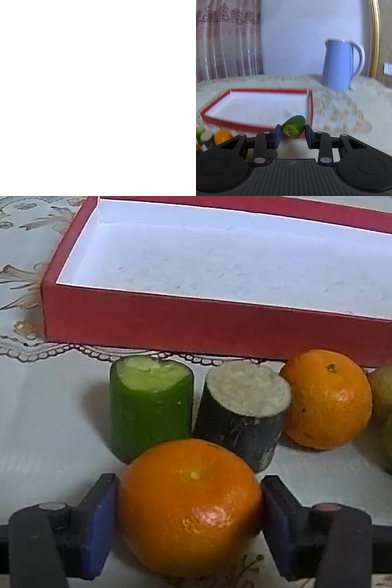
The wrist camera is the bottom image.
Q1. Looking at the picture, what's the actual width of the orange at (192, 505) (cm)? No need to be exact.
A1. Looks like 4 centimetres.

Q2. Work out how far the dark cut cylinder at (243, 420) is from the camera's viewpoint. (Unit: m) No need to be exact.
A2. 0.18 metres.

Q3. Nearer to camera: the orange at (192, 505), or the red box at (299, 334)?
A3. The orange.

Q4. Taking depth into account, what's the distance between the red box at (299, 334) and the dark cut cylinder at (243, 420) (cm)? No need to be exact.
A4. Straight line: 9 centimetres.

